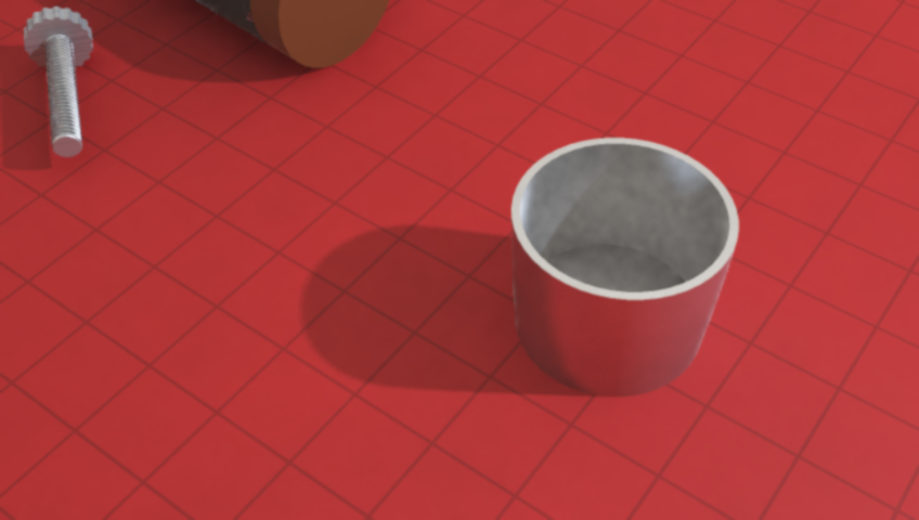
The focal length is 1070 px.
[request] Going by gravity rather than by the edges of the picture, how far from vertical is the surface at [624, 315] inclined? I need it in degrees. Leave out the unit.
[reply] 1
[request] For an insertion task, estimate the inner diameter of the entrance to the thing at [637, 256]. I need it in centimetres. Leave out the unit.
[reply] 5.6
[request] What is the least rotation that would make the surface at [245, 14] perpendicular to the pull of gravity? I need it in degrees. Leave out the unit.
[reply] 84
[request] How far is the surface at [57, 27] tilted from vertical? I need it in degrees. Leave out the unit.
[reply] 0
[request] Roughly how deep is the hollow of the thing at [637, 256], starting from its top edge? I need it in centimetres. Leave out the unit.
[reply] 4.0
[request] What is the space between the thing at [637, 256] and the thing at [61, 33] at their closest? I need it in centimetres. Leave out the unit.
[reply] 15.5
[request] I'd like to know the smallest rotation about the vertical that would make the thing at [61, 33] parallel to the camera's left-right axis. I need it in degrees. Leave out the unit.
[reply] 73
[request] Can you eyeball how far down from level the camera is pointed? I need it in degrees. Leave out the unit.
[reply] 48
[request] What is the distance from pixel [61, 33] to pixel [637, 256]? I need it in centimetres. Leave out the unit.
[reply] 22.6
